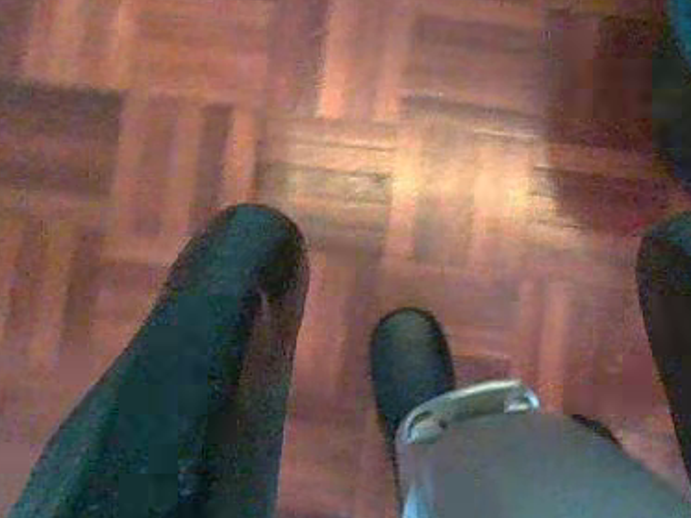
Has the surface at (610,335) got more than 30 cm of space between it and the camera?
Yep.
Has the surface at (191,202) got more than 40 cm of space between it and the camera?
Yep.
Has the surface at (213,163) got more than 100 cm of space between it and the camera?
Nope.
Has the surface at (619,407) got more than 100 cm of space between it and the camera?
Nope.
Has the surface at (95,139) got more than 90 cm of space between it and the camera?
Nope.
Has the surface at (467,319) got more than 100 cm of space between it and the camera?
Nope.
